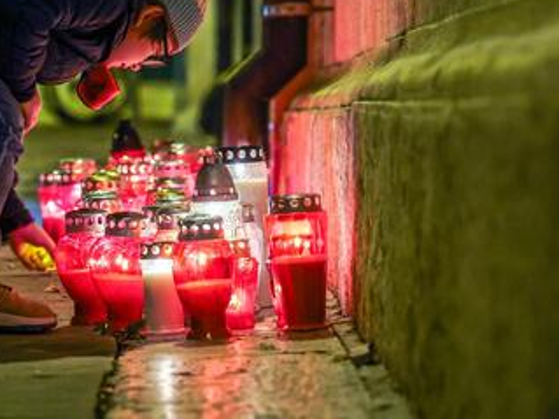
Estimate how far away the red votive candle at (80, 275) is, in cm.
644.1
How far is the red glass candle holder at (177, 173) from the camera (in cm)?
801.2
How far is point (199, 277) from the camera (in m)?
5.801
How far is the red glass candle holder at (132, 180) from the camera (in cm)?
785.5
